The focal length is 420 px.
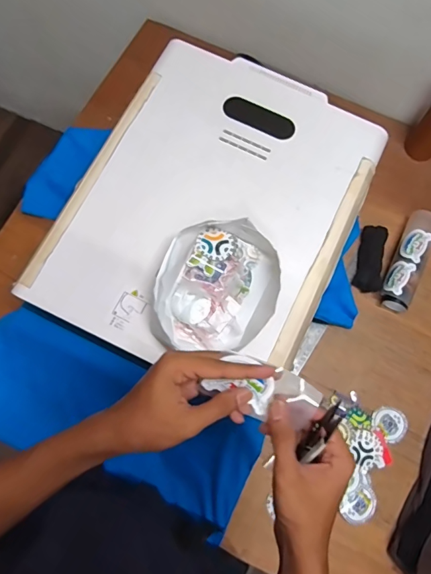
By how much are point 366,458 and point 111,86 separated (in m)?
0.885

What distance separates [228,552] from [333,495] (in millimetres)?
388

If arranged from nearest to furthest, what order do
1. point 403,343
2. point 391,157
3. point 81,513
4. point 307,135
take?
point 81,513, point 307,135, point 403,343, point 391,157

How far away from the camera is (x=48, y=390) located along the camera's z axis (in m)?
0.710

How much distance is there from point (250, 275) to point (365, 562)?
496mm

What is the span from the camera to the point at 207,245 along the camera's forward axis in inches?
23.23

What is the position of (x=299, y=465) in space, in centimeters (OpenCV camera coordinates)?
(7.3, 15.6, 36.5)

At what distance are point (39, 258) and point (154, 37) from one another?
63.3cm

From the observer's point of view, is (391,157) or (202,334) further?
(391,157)

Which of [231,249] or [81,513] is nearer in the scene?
[81,513]

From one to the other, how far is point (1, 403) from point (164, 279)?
384 millimetres

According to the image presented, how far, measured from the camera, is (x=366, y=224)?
2.630ft

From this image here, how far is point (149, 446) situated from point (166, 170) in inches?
16.82

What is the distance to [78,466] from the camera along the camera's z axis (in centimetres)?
36.8

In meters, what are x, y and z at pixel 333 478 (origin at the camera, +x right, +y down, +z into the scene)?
(0.104, 0.169, 0.367)

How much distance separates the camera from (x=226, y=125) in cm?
67.0

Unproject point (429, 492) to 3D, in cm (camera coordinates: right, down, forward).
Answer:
(34.7, 33.3, 67.1)

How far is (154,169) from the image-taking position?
64.6 centimetres

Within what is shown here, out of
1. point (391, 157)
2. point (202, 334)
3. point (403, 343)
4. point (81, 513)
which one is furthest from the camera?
point (391, 157)

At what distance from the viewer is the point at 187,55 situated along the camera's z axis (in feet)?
2.245

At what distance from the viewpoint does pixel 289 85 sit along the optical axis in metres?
0.689

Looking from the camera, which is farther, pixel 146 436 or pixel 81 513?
pixel 81 513

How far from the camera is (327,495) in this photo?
0.362 meters
